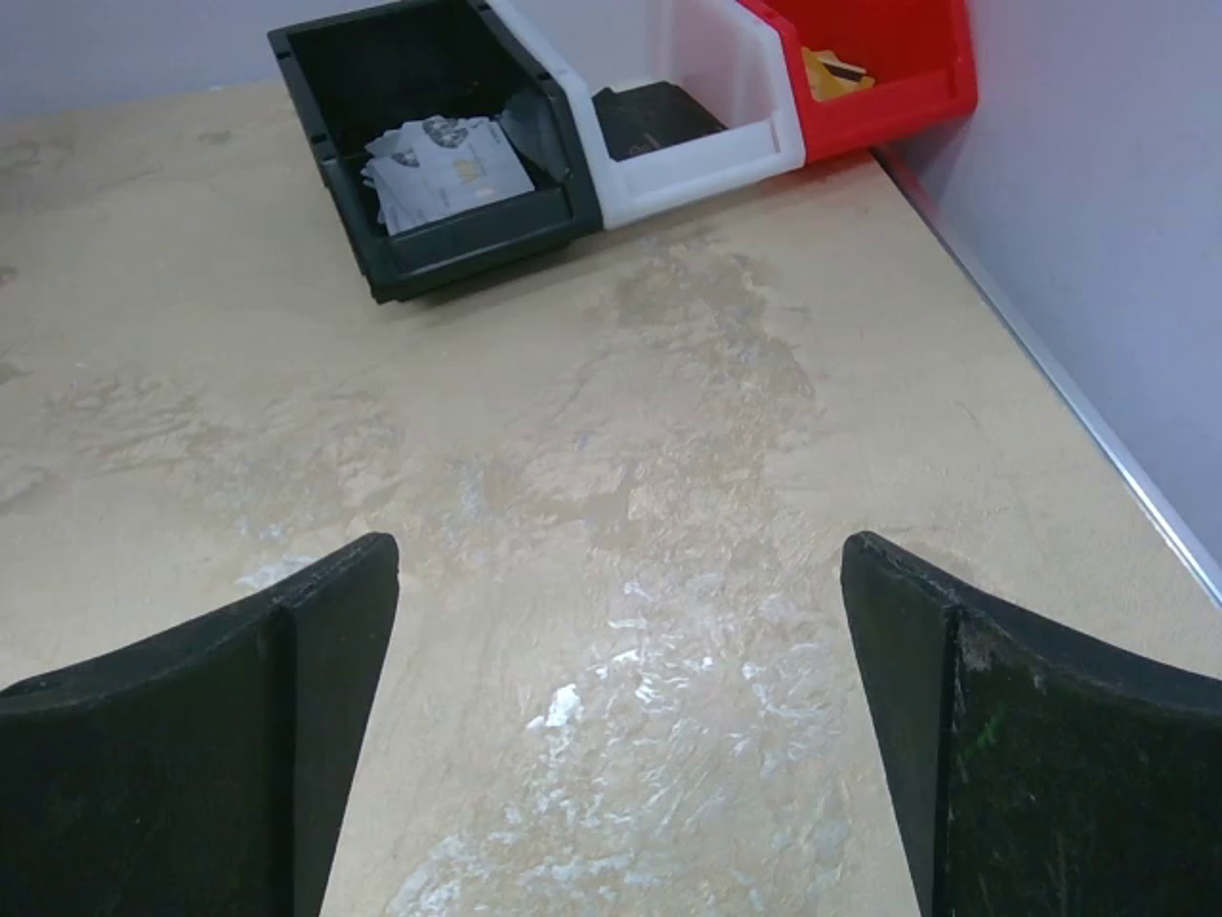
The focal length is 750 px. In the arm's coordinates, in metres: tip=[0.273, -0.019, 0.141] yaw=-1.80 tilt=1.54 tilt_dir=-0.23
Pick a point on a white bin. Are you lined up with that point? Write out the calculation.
White bin: pixel (707, 46)
Going straight down, the gripper lands at: (640, 747)
Offset right in the picture ≈ 0.048 m
Offset up in the picture ≈ 0.381 m
Picture right, in the arm's axes = (cos(yaw), sin(yaw)) = (cos(-1.80), sin(-1.80)) = (-0.227, -0.974)
Picture up, in the arm's axes = (-sin(yaw), cos(yaw)) = (0.974, -0.227)
Move = offset right × picture right + offset up × picture up = 0.048 × (-0.227, -0.974) + 0.381 × (0.974, -0.227) = (0.360, -0.133) m
Target = tip + move = (0.273, -0.019) + (0.360, -0.133) = (0.633, -0.152) m
Length of the move = √(0.360² + (-0.133)²) = 0.384 m
Lined up (within 0.02 m)? 0.384 ≥ 0.02, so no
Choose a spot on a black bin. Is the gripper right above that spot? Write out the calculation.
Black bin: pixel (367, 71)
Going straight down, the gripper lands at: (640, 747)
Offset right in the picture ≈ -0.152 m
Offset up in the picture ≈ 0.371 m
Picture right, in the arm's axes = (cos(yaw), sin(yaw)) = (cos(-1.80), sin(-1.80)) = (-0.227, -0.974)
Picture up, in the arm's axes = (-sin(yaw), cos(yaw)) = (0.974, -0.227)
Move = offset right × picture right + offset up × picture up = -0.152 × (-0.227, -0.974) + 0.371 × (0.974, -0.227) = (0.396, 0.064) m
Target = tip + move = (0.273, -0.019) + (0.396, 0.064) = (0.669, 0.045) m
Length of the move = √(0.396² + 0.064²) = 0.401 m
Lined up (within 0.02 m)? 0.401 ≥ 0.02, so no
